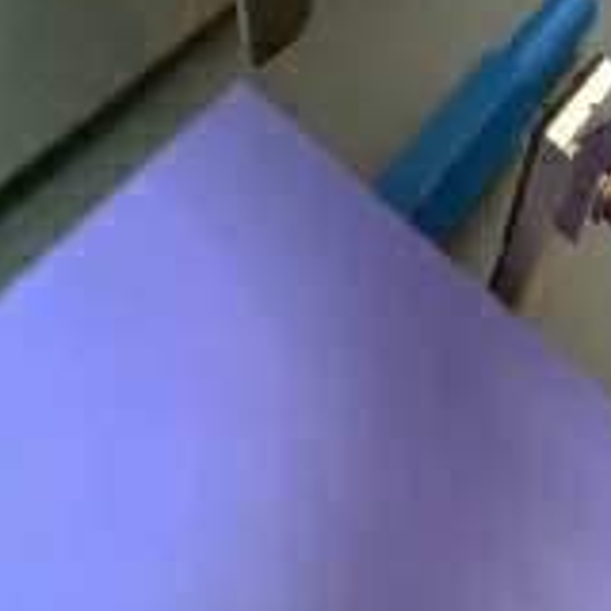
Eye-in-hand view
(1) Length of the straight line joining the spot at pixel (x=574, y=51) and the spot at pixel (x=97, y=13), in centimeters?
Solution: approx. 15.6 centimeters
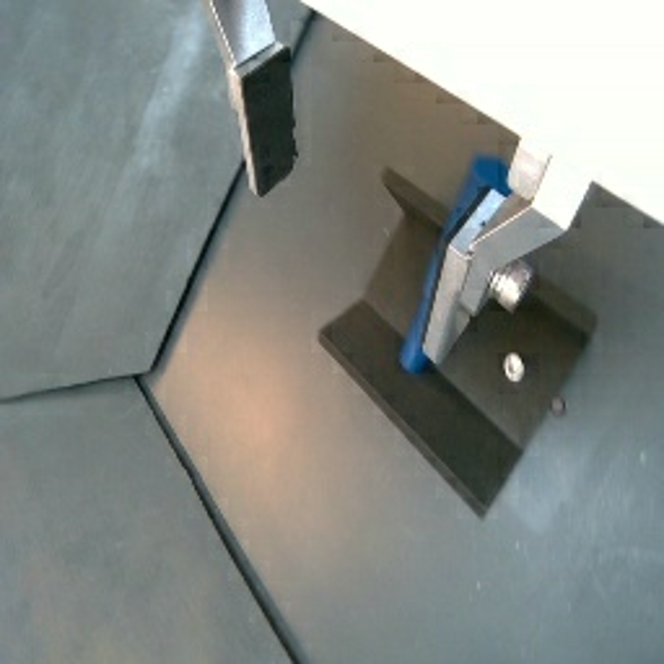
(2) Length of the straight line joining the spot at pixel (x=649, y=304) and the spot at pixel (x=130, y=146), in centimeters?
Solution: approx. 36.3 centimeters
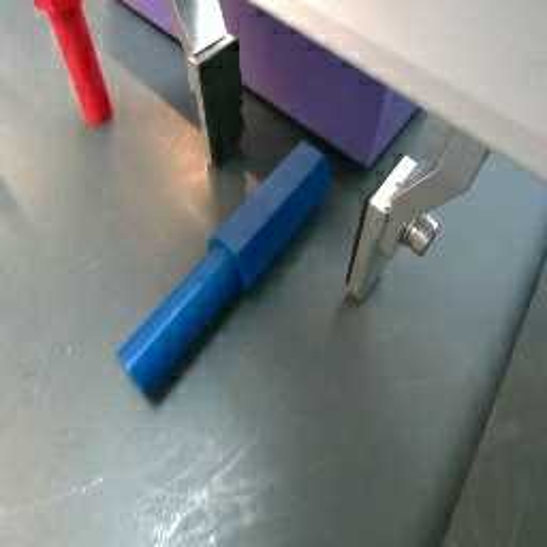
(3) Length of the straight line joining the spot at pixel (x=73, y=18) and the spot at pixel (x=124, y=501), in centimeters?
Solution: approx. 15.4 centimeters
